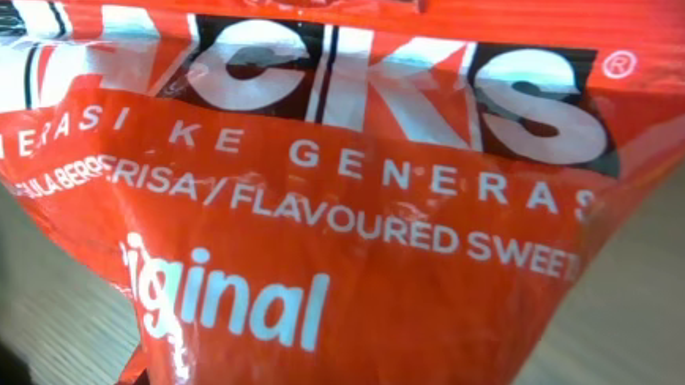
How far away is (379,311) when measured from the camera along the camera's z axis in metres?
0.062

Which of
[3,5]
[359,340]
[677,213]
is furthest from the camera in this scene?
[677,213]

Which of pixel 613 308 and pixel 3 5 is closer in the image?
pixel 3 5

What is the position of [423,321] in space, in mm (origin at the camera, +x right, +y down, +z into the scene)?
(9, 15, 63)

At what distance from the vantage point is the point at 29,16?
0.084 m

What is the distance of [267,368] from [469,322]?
0.025m

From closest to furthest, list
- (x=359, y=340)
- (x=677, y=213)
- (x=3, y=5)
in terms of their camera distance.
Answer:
(x=359, y=340) → (x=3, y=5) → (x=677, y=213)

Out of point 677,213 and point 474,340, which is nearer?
point 474,340

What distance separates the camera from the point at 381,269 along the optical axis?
65 millimetres

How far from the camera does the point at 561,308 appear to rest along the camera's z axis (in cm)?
30.0

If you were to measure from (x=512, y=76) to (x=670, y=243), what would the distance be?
251mm

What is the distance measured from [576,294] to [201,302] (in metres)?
0.281

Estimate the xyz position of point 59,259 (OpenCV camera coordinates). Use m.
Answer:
(-0.222, 0.053, 0.381)

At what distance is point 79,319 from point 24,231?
8.8 centimetres

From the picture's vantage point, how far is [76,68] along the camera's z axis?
0.080m

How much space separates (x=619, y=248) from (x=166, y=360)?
0.289m

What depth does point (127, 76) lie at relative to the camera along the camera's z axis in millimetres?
78

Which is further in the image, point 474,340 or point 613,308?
point 613,308

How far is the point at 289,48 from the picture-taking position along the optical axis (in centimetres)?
8.5

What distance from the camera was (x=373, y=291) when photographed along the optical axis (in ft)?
0.207

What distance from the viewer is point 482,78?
8.8 centimetres

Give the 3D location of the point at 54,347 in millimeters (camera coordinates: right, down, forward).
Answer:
(-225, 122, 382)

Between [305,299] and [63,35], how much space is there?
66 millimetres
